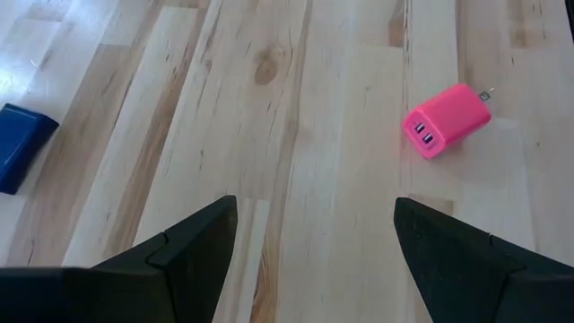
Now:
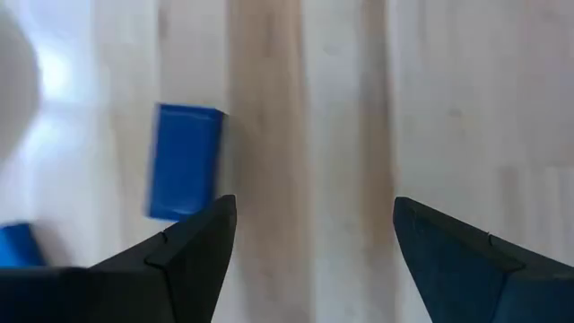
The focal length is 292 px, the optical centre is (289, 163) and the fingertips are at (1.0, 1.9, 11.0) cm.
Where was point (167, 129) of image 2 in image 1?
[2, 119]
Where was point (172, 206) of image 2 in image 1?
out of view
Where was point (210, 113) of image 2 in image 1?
[38, 116]
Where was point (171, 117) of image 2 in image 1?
[9, 113]
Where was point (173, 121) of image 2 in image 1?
[9, 115]
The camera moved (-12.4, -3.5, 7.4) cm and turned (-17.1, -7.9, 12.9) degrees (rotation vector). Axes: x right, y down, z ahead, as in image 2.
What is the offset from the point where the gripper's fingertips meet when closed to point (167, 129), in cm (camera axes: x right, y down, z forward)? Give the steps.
Same point in image 1: (2, 119)
Lens distortion: small
With the camera's turn undone = (2, 119) rotated by (17.1, 7.9, -12.9) degrees = (48, 95)
Disparity in x = 48 − 167 = -119 px
Pixels from centre = 48 − 289 = -241 px
Depth = (focal length × move right − pixels from centre × move ahead) / disparity = (292 × (-12.4) − (-241) × 7.4) / (-119) = (-3620.8 − (-1783.4)) / (-119) = -1837.4 / (-119) = 15.4 cm
Right of the camera = (x − centre x) × depth / focal length = (167 − 289) × 15.4 / 292 = -6.4 cm
Down from the camera = (y − centre y) × depth / focal length = (129 − 163) × 15.4 / 292 = -1.8 cm
Offset = (right, down, depth) − fingertips = (-6.4, -1.8, 15.4) − (1.0, 1.9, 11.0) = (-7.4, -3.7, 4.4) cm
Would the fingertips close on that exact spot? no
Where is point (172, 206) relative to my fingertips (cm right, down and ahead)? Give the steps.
Same point in image 1: out of view, so can't triangulate
Estimated depth ≈ 14.8 cm
Right of the camera = (x − centre x) × depth / focal length = (172 − 289) × 14.8 / 292 = -5.9 cm
Down from the camera = (y − centre y) × depth / focal length = (206 − 163) × 14.8 / 292 = 2.2 cm
Offset = (right, down, depth) − fingertips = (-5.9, 2.2, 14.8) − (1.0, 1.9, 11.0) = (-6.9, 0.3, 3.8) cm
Would the fingertips close on that exact spot? no
